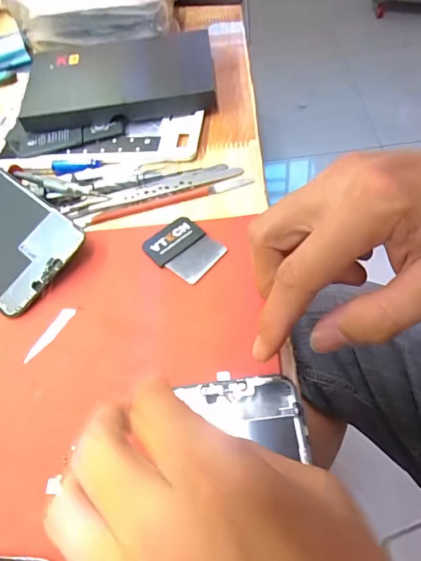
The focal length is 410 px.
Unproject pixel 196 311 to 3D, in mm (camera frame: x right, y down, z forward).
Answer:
(-8, 19, 251)

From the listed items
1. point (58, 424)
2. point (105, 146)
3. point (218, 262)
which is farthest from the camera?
point (105, 146)

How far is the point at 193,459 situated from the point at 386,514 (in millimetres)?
784

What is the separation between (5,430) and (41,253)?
112 mm

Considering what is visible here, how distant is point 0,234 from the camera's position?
0.29 metres

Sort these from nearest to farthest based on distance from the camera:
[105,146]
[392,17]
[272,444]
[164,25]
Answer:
[272,444] < [105,146] < [164,25] < [392,17]

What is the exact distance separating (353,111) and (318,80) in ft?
0.56

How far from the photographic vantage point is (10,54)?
0.43m

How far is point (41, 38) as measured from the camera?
41.7 centimetres

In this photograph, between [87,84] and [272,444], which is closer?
[272,444]

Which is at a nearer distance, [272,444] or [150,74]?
[272,444]

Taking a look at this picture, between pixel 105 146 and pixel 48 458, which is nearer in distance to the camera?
pixel 48 458

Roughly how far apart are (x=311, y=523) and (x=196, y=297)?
0.16 m

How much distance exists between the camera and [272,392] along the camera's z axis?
0.21 m

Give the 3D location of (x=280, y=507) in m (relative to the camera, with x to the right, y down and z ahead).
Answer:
(0.019, 0.061, 0.109)

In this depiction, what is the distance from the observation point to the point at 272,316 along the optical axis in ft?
0.60

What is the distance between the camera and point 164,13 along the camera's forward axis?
1.392 ft

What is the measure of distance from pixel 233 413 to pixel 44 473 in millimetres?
102

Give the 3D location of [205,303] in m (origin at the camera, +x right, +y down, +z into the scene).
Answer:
(-0.003, 0.015, 0.253)

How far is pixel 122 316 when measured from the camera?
0.25m

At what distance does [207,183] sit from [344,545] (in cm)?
25.4

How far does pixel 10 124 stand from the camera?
1.265 feet

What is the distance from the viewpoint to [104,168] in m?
0.33
